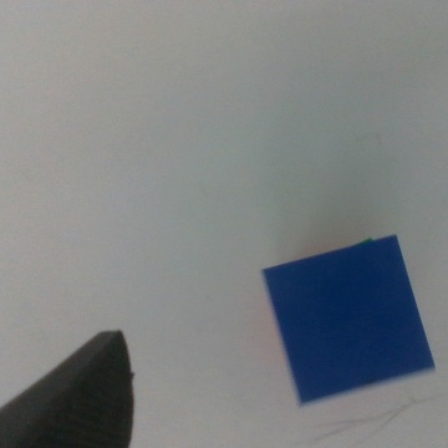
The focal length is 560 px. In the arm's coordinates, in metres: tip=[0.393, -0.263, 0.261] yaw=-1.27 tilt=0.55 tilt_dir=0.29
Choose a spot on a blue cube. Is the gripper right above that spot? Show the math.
Blue cube: pixel (346, 316)
Going straight down, the gripper lands at: (306, 343)
Error right in the image ≈ 0.015 m
Error up in the image ≈ 0.010 m
Image right, in the arm's axes = (cos(yaw), sin(yaw)) = (cos(-1.27), sin(-1.27)) = (0.296, -0.955)
Image up, in the arm's axes = (-sin(yaw), cos(yaw)) = (0.955, 0.296)
Move = error right × image right + error up × image up = 0.015 × (0.296, -0.955) + 0.010 × (0.955, 0.296) = (0.014, -0.011) m
Target = tip + move = (0.393, -0.263) + (0.014, -0.011) = (0.407, -0.274) m
Length of the move = √(0.014² + (-0.011)²) = 0.018 m
Lined up (within 0.02 m)? 0.018 < 0.02, so yes
